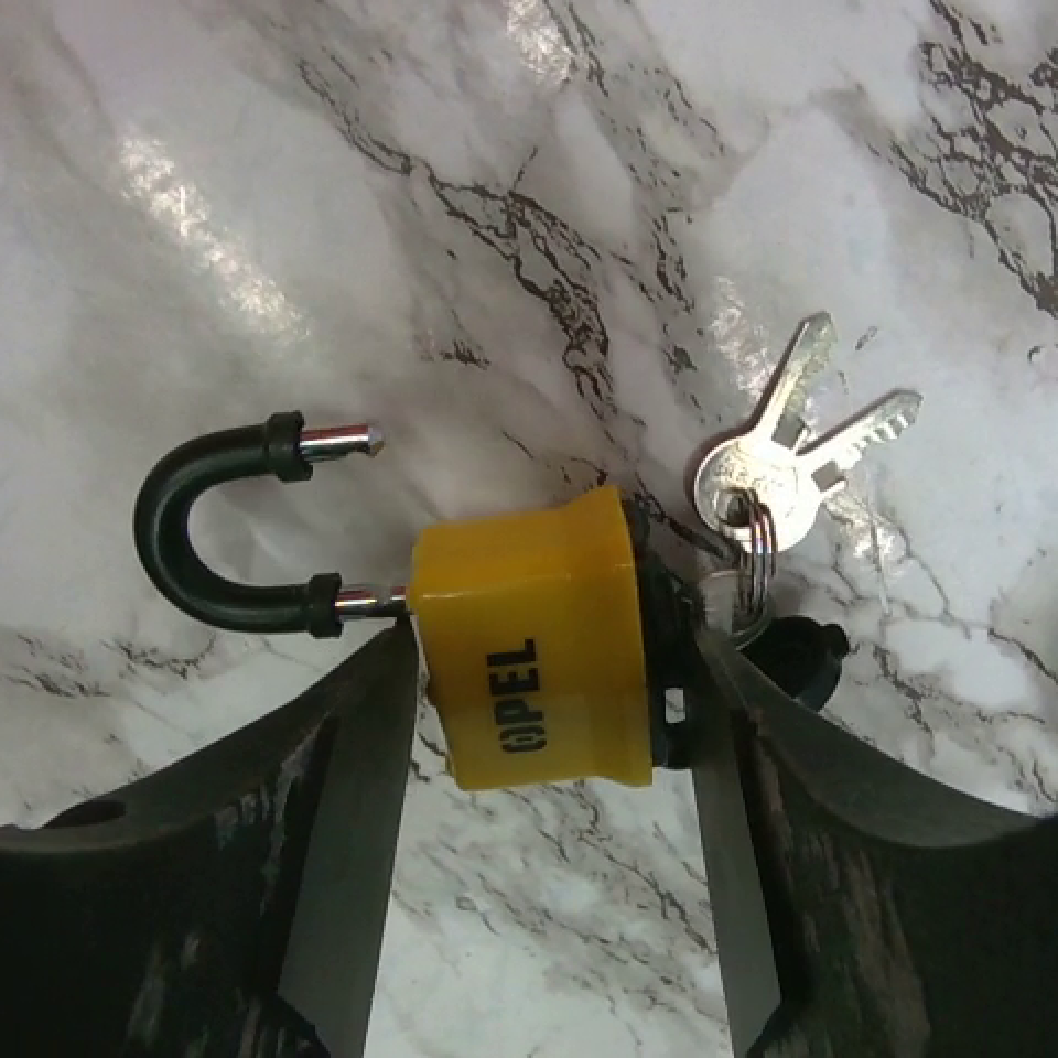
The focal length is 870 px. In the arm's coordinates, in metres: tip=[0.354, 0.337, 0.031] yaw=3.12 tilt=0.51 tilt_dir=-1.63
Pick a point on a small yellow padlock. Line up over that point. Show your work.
Small yellow padlock: at (545, 611)
Going straight down, the gripper lands at: (548, 648)
Error right in the image: about 0.001 m
Error up in the image: about 0.015 m
Image right, in the arm's axes = (cos(yaw), sin(yaw)) = (cos(3.12), sin(3.12)) = (-1.000, 0.022)
Image up, in the arm's axes = (-sin(yaw), cos(yaw)) = (-0.022, -1.000)
Move = error right * image right + error up * image up = 0.001 * (-1.000, 0.022) + 0.015 * (-0.022, -1.000) = (-0.001, -0.015) m
Goal = tip + move = (0.354, 0.337) + (-0.001, -0.015) = (0.353, 0.322) m
Distance to move = sqrt((-0.001)^2 + (-0.015)^2) = 0.015 m
Already lined up (within 0.02 m)? 0.015 < 0.02, so yes
